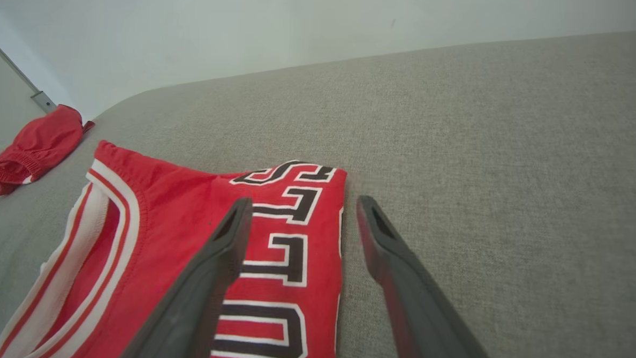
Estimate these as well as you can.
Estimate the camera's range to the surface at (25,146). (Unit: cm) Reply in plain English.
In camera coordinates, the surface at (25,146) has a depth of 33.7 centimetres.

Find the distance between the surface at (359,273) and the garment at pixel (185,242). (Unit: cm) Reply in plain English.
The segment joining the surface at (359,273) and the garment at pixel (185,242) has a length of 10.2 centimetres.

What's the z-distance of the surface at (586,310) from the camera in cm? Reply in plain English.
The scene depth at the surface at (586,310) is 10.3 centimetres.

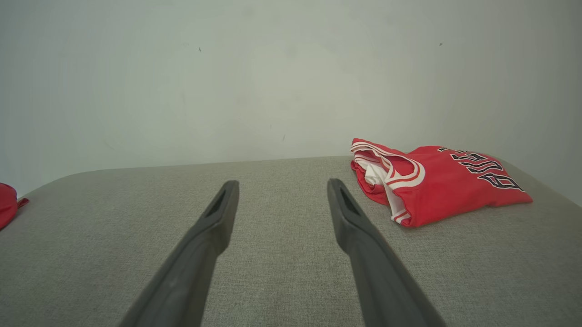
Estimate the camera's range to the jersey at pixel (449,188). (Unit: cm) Reply in plain English.
In camera coordinates, the jersey at pixel (449,188) has a depth of 26.0 centimetres.

Find the distance between the jersey at pixel (449,188) and the surface at (116,226). (Unit: cm) Reply in plain English.
The segment joining the jersey at pixel (449,188) and the surface at (116,226) has a length of 42.6 centimetres.

What's the z-distance of the surface at (280,92) from the camera in cm? Reply in plain English.
The scene depth at the surface at (280,92) is 54.7 centimetres.

